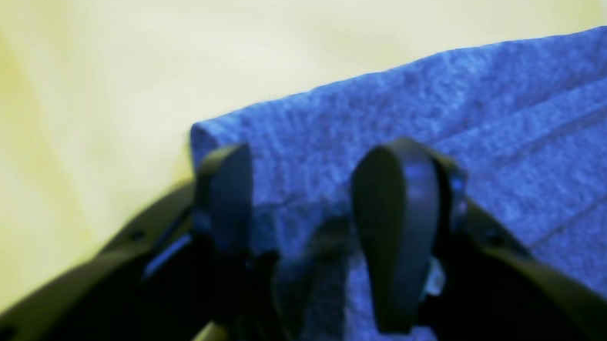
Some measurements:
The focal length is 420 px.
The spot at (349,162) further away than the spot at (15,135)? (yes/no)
Yes

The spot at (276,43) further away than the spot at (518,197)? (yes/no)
No

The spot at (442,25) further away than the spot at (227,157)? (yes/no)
Yes

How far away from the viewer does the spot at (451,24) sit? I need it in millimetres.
177 millimeters

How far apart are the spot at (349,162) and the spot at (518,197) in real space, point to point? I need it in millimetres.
87 millimeters

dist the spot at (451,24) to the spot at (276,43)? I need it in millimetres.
80 millimeters

